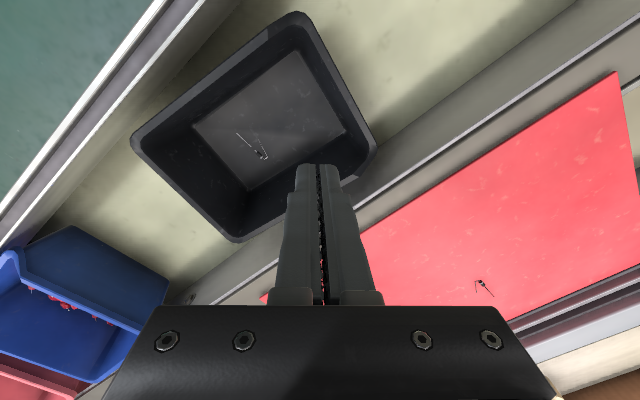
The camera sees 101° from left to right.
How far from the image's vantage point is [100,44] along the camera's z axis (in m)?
0.805

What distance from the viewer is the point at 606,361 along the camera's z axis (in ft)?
1.040

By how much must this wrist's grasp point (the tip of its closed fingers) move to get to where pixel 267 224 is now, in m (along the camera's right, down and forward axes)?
(-0.045, 0.037, 0.069)

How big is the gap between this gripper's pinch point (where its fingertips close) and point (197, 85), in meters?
0.101

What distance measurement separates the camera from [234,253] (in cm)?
33.8

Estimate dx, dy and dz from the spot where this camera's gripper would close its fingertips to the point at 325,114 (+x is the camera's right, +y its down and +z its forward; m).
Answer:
(0.007, -0.066, 0.084)

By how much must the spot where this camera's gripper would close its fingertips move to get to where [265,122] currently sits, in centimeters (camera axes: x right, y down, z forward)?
(-5.0, -5.9, 8.5)

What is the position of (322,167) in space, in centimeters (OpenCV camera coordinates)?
(0.1, -1.9, 15.8)

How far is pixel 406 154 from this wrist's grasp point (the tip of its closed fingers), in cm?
10.1

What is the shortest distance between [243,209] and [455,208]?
19.6 cm

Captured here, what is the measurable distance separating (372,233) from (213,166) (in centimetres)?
16.4

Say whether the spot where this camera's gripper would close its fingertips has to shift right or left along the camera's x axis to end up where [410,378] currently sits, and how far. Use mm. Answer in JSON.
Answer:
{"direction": "right", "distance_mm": 19}

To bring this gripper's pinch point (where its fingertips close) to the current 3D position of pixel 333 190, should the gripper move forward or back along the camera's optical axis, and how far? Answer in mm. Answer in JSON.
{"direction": "back", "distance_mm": 35}

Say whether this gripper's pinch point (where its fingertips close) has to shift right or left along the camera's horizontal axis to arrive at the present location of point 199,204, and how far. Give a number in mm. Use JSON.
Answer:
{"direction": "left", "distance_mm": 100}

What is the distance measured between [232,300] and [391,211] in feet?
0.609

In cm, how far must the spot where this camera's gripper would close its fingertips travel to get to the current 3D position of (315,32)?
9.9

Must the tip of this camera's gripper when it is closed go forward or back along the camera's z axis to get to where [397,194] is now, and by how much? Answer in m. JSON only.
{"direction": "forward", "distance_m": 0.051}

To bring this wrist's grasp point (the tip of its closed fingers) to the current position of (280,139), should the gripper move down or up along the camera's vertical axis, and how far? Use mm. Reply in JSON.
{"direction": "up", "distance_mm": 45}

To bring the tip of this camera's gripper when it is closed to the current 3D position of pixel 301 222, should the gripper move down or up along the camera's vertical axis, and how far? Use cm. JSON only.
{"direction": "down", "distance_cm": 2.4}

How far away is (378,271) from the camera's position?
257 mm
